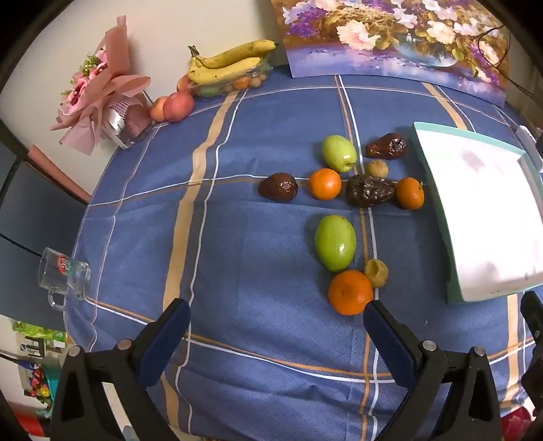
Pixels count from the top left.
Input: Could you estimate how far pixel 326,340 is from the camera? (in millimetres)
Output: ~168 millimetres.
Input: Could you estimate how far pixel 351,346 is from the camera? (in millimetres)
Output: ~160 millimetres.
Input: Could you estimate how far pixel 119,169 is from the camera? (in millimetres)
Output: ~393 millimetres.
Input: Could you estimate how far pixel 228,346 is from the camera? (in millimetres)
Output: ~187 millimetres.
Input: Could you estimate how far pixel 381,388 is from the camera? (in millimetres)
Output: ~134 millimetres.
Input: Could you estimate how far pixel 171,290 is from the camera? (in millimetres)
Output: ~229 millimetres.
